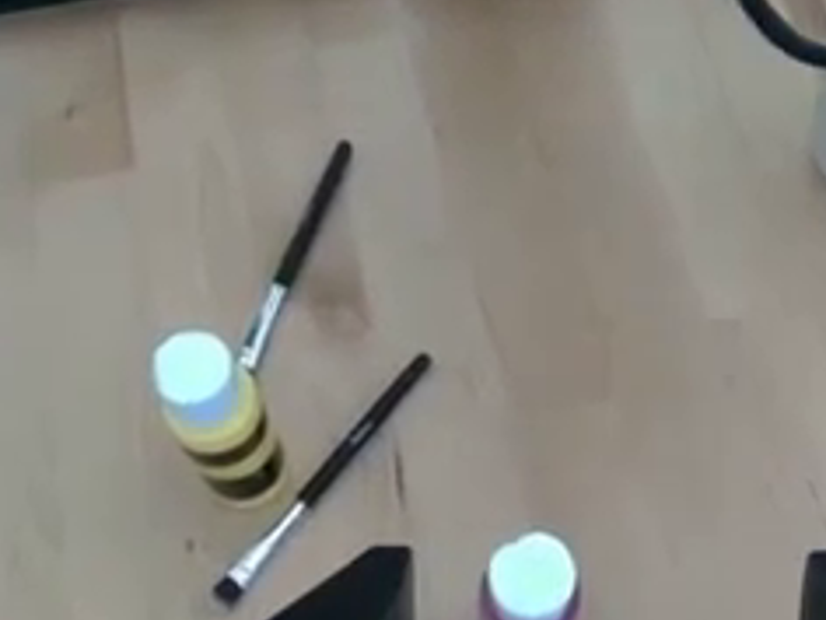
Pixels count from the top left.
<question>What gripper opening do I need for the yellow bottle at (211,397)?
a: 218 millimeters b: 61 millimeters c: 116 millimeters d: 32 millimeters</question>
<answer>d</answer>
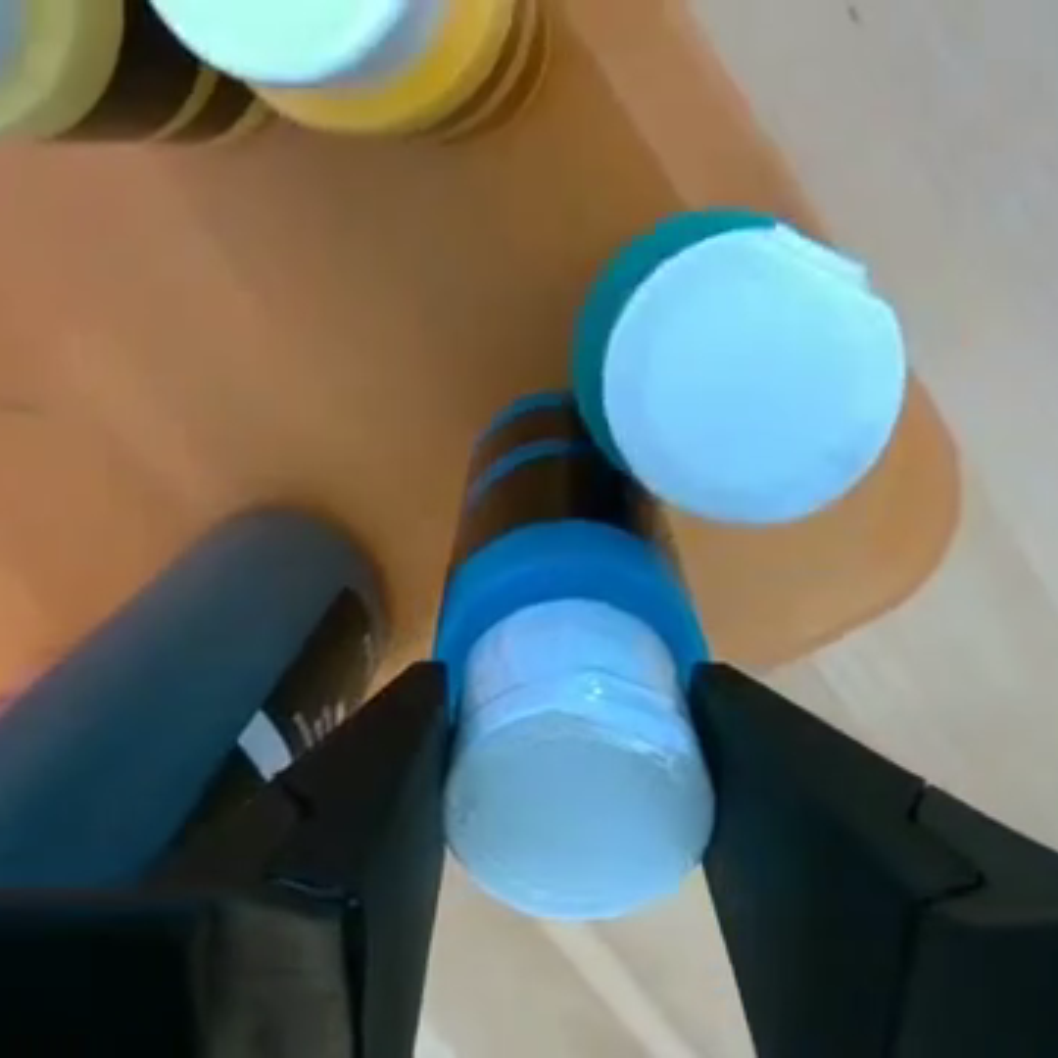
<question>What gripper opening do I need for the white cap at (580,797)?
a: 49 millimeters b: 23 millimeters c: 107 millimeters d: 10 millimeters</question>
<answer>b</answer>
